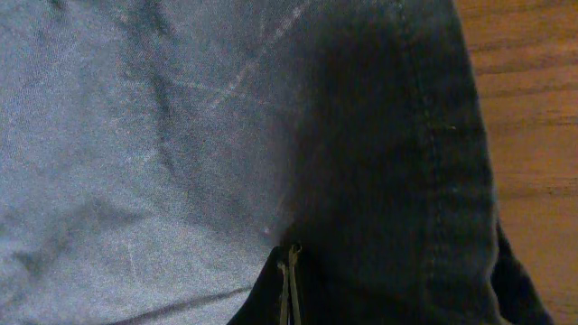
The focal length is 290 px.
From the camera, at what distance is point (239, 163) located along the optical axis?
10.0cm

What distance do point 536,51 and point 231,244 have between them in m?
0.10

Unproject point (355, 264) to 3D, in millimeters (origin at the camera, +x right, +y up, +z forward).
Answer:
(22, -32, 92)

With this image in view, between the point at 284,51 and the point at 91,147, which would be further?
the point at 91,147

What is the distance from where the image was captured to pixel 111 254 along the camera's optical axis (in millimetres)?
125

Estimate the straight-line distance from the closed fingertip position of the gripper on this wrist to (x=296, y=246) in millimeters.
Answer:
8

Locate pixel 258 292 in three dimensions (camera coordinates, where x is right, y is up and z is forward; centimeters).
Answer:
(-0.6, -3.0, 6.5)

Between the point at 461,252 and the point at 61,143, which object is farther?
the point at 61,143

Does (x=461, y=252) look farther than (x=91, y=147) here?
No

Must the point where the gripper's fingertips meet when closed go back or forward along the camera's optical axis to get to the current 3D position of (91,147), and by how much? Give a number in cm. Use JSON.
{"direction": "forward", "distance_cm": 2.1}

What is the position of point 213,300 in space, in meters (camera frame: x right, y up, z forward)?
(-0.028, -0.053, 0.112)

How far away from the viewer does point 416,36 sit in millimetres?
76

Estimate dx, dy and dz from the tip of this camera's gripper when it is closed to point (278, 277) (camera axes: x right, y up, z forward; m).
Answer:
(-0.002, 0.006, -0.022)

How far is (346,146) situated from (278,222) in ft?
0.11

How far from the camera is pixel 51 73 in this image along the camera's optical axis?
114mm

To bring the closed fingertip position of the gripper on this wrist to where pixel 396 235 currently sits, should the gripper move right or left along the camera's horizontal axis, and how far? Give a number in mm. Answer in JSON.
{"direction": "right", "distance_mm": 33}

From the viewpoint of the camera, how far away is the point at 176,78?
0.328 feet

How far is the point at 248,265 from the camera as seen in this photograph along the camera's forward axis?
0.10 m

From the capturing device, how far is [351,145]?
8.8cm

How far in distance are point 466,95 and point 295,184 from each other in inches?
2.12

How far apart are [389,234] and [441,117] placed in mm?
37

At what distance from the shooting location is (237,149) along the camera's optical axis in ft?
0.33

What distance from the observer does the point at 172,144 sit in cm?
10.6
